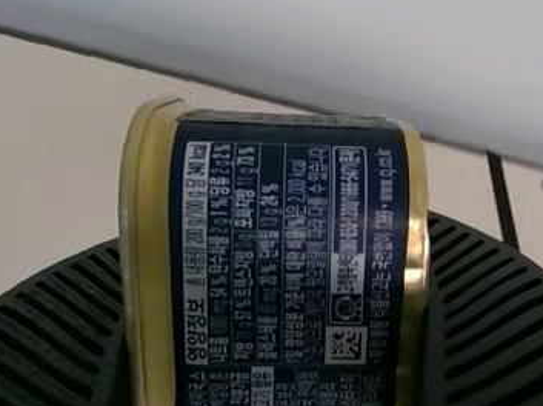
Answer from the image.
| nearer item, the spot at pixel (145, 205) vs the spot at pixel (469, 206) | spot at pixel (145, 205) |
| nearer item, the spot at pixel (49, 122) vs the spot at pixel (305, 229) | spot at pixel (305, 229) |
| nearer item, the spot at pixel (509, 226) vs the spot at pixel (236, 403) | spot at pixel (236, 403) |
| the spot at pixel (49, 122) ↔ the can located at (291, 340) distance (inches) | 15.6 |
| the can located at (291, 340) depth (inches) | 3.8 |
